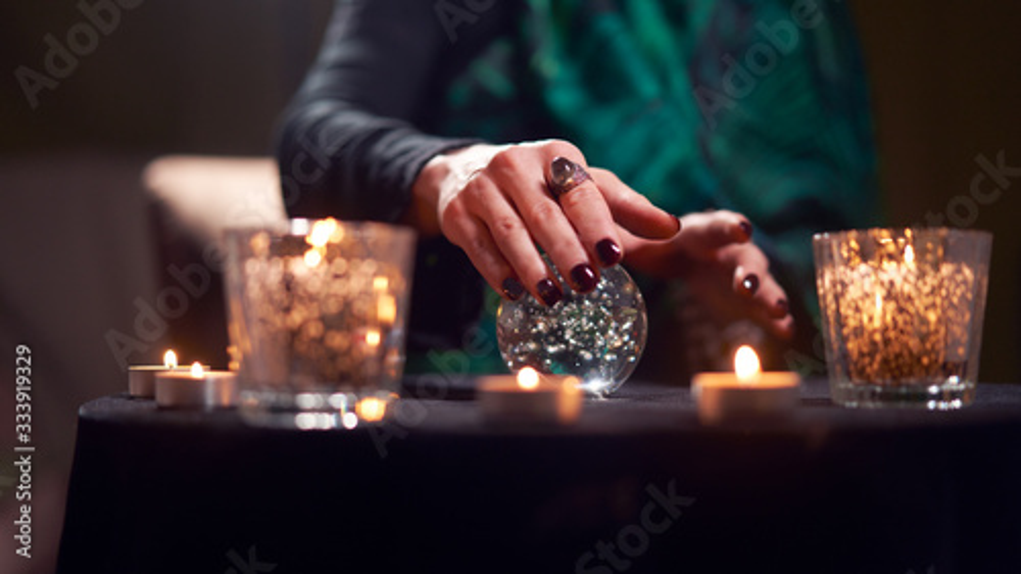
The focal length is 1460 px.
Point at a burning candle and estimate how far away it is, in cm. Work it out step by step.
Position in the image: (744, 391)
Edge pixels: (693, 393), (797, 387)
Apparent size = √((797 - 693)² + (393 - 387)²) = 104 px
Physical size ≈ 4.0 cm
Depth = focal length × physical size / apparent size = 1460 × 4.0 / 104 = 56.2 cm
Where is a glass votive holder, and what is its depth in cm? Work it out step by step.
Position in the image: (317, 319)
Edge pixels: (288, 425), (342, 221)
Apparent size = √((342 - 288)² + (425 - 221)²) = 211 px
Physical size ≈ 8.2 cm
Depth = focal length × physical size / apparent size = 1460 × 8.2 / 211 = 56.7 cm
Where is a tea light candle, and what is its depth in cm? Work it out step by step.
Position in the image: (529, 399)
Edge pixels: (478, 397), (580, 399)
Apparent size = √((580 - 478)² + (399 - 397)²) = 102 px
Physical size ≈ 3.8 cm
Depth = focal length × physical size / apparent size = 1460 × 3.8 / 102 = 54.4 cm
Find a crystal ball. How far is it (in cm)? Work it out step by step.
Position in the image: (578, 333)
Edge pixels: (497, 340), (646, 325)
Apparent size = √((646 - 497)² + (340 - 325)²) = 150 px
Physical size ≈ 7.3 cm
Depth = focal length × physical size / apparent size = 1460 × 7.3 / 150 = 71.1 cm
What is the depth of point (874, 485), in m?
0.536
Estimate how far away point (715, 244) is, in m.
0.877
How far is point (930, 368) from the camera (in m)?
0.609
